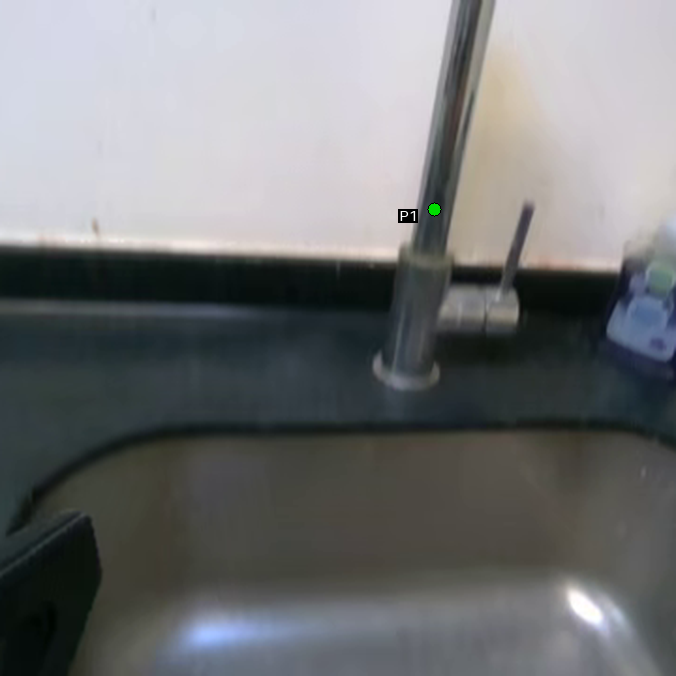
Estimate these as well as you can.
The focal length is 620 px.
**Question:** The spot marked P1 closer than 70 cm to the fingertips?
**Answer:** yes

